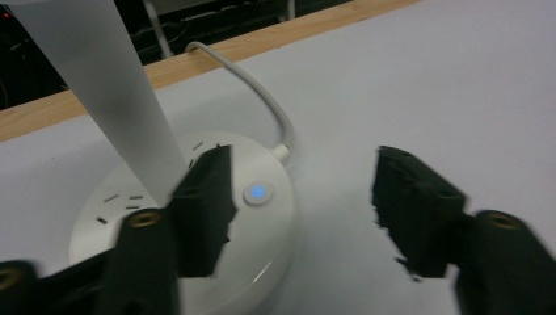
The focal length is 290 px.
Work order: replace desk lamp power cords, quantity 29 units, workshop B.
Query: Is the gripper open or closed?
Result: The gripper is open, with a gap between its fingers.
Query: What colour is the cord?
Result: The cord is white.
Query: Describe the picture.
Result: A dark gripper is held over a pale tabletop near a round white base with an upright post, a glowing button and a cord running towards the wooden table edge.
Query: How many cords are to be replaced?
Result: 29 units
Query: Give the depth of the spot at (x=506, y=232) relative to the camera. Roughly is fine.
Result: 0.06 m.
